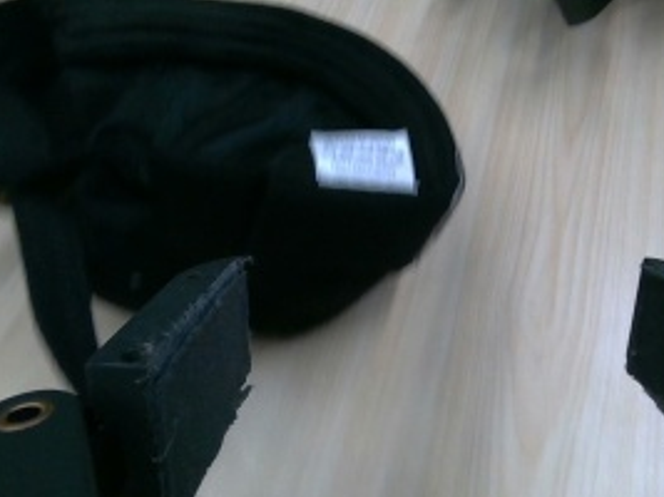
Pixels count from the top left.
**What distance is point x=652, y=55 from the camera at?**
28.6cm

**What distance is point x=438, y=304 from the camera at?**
22.2cm

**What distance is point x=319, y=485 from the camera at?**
19.1cm

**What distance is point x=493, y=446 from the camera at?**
18.9cm

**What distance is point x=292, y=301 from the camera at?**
21.8cm

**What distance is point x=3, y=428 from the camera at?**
6.4cm

